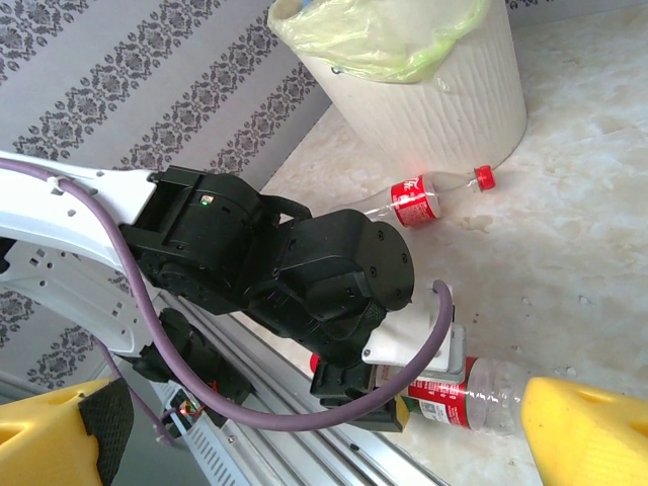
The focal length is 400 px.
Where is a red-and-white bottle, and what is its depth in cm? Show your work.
Pixel: (415, 201)
Endpoints: (408, 179), (424, 222)
Apparent span = sqrt((424 - 408)^2 + (222 - 179)^2) = 46 px
Real span ≈ 6.0 cm
Distance = focal length * real span / apparent span = 400 * 6.0 / 46 = 52.2 cm
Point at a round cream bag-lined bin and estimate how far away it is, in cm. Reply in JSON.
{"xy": [428, 90], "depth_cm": 44.0}
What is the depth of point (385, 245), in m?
0.244
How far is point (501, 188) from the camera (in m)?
0.517
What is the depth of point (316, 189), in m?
0.761
